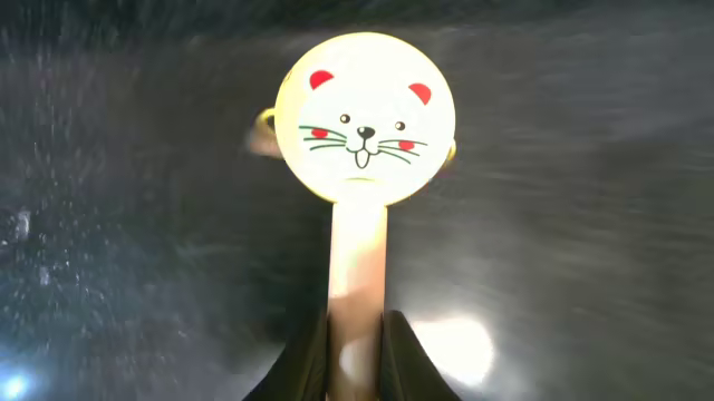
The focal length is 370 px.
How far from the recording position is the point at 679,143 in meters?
0.174

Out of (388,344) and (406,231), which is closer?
(388,344)

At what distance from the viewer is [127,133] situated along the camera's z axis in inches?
6.34

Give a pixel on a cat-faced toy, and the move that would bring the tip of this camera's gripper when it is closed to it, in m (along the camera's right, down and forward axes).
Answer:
(365, 117), offset (0.002, -0.052, -0.010)

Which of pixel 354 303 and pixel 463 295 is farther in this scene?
pixel 463 295

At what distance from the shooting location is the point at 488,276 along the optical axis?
162 mm

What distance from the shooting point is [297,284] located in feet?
0.518

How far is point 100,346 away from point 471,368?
0.157 metres

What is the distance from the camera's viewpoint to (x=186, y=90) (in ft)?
0.538

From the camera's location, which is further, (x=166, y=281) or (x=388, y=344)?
(x=166, y=281)

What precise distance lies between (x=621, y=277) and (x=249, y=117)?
18.5 cm

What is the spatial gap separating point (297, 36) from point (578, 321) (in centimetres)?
18.2

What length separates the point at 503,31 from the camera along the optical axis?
17.4 centimetres

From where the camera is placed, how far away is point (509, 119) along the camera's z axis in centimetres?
17.0

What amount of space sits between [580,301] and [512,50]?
121mm

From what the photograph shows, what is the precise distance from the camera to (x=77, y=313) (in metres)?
0.152

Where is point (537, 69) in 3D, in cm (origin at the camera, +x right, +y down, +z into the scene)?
(8.7, -6.4, 17.4)

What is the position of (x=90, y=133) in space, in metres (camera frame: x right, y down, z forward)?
(-0.117, -0.031, 0.160)
